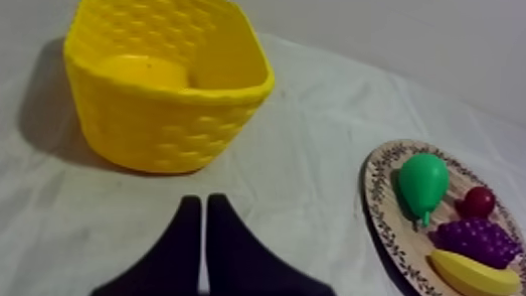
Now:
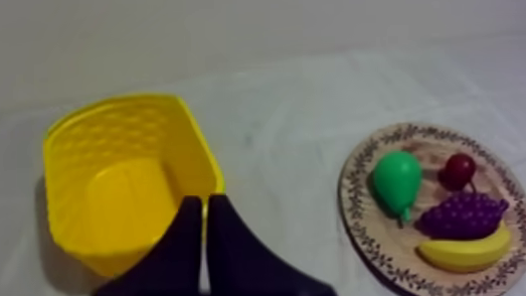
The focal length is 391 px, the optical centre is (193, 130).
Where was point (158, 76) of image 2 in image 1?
hidden
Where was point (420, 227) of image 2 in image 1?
[435, 238]
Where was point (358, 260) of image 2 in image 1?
[370, 241]
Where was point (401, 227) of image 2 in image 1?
[416, 230]
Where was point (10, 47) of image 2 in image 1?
out of view
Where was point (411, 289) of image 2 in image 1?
[420, 291]
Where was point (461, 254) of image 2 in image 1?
[475, 273]
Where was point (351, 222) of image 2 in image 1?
[371, 202]
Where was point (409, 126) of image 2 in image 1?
[436, 150]
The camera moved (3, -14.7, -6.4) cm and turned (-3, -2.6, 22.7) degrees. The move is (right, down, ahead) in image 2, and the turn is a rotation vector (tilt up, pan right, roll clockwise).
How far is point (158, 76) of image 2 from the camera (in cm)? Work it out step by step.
Same point in image 1: hidden, so can't triangulate
Estimated depth ≈ 72.5 cm
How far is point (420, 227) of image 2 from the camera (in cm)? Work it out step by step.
Same point in image 1: (435, 238)
Lens distortion: too large to triangulate
Estimated depth ≈ 45.4 cm
